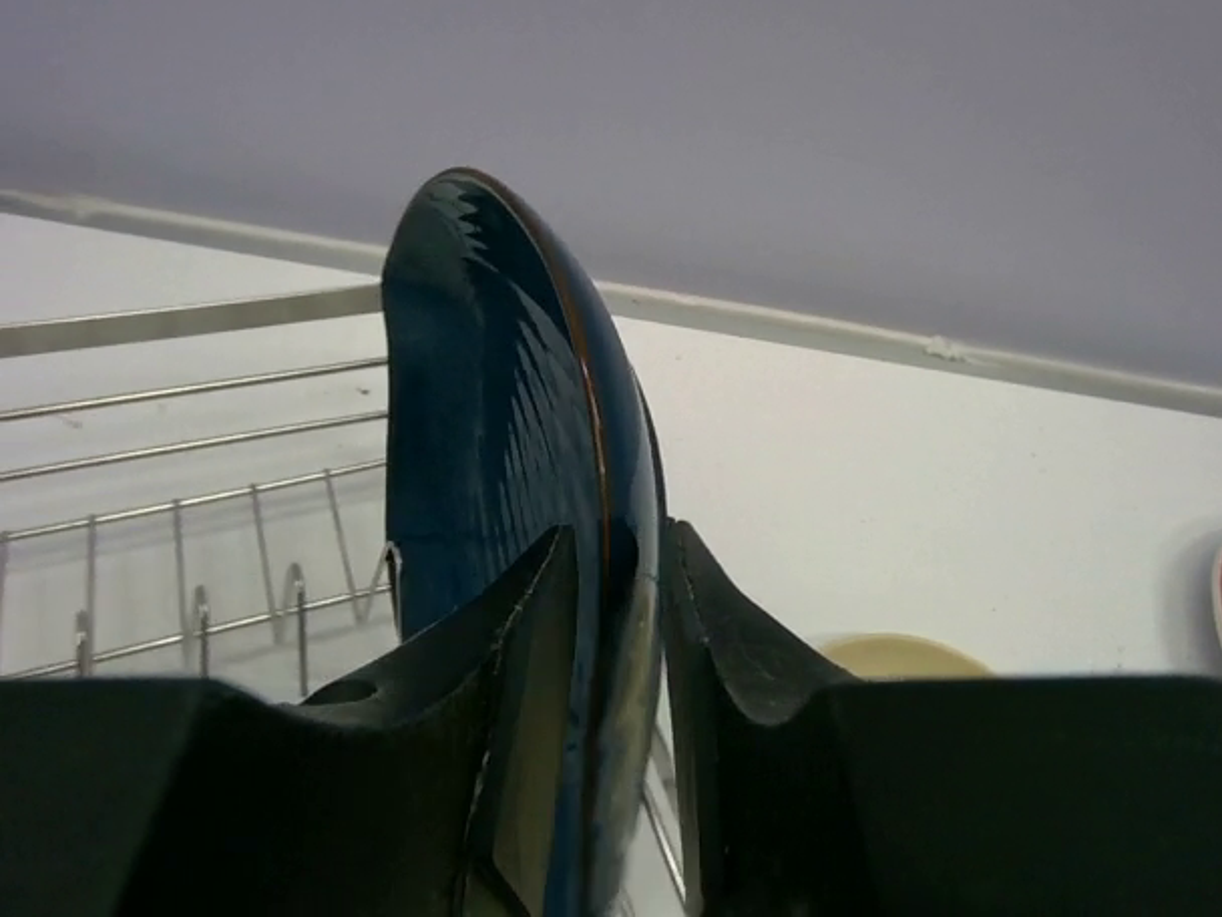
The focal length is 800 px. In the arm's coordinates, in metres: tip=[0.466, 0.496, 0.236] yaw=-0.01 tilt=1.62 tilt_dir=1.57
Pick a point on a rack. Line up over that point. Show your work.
Rack: pixel (288, 610)
Where the gripper would land: (619, 543)
Offset right in the image ~ -0.117 m
Offset up in the image ~ 0.082 m, ignoring height (the point only appears below the landing spot because of the viewpoint)
Image right, in the arm's axes = (cos(yaw), sin(yaw)) = (cos(-0.01), sin(-0.01)) = (1.000, -0.010)
Image up, in the arm's axes = (-sin(yaw), cos(yaw)) = (0.010, 1.000)
Move = offset right * image right + offset up * image up = -0.117 * (1.000, -0.010) + 0.082 * (0.010, 1.000) = (-0.116, 0.083) m
Goal = tip + move = (0.466, 0.496) + (-0.116, 0.083) = (0.350, 0.579) m
Length of the move = sqrt((-0.116)**2 + 0.083**2) = 0.143 m
Lined up before the move (within 0.02 m)? 0.143 >= 0.02, so no
